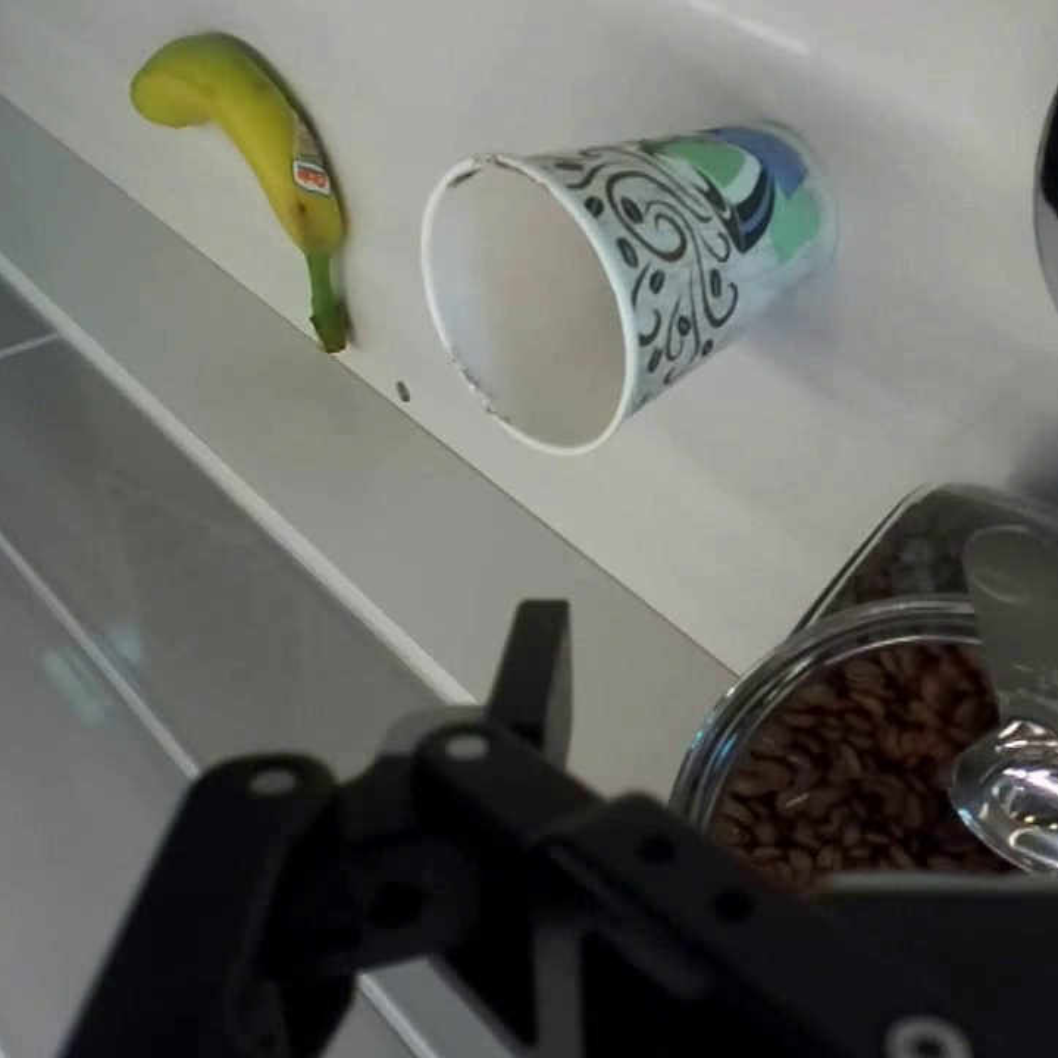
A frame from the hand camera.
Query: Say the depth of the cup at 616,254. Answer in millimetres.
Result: It's 280 millimetres away.
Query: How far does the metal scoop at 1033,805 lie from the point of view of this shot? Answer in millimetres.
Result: 240 millimetres, roughly.
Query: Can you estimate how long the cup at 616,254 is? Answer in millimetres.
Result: Around 124 millimetres, longest side.
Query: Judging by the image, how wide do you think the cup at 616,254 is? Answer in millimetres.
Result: About 73 millimetres.
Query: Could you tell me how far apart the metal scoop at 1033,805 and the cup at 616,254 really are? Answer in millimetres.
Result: About 168 millimetres.
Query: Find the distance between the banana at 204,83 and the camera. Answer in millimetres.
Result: Depth: 552 millimetres.
